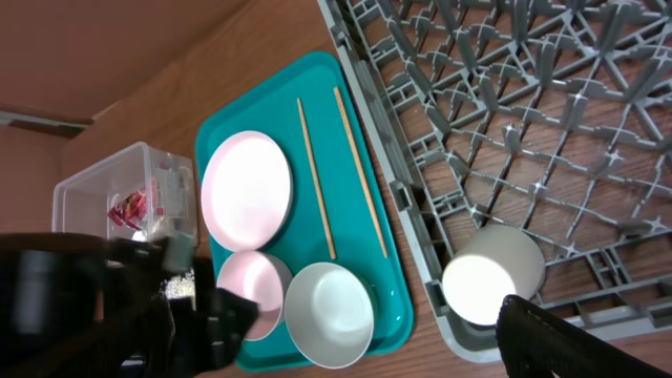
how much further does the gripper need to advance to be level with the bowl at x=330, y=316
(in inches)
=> 10.3 inches.
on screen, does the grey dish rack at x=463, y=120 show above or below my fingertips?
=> Above.
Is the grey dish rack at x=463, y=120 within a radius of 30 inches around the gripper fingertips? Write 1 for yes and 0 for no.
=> 1
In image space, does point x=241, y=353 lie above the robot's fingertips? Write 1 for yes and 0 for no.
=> 0.
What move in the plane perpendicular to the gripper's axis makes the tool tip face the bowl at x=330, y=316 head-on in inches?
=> Left 0.2 inches / down 10.4 inches.
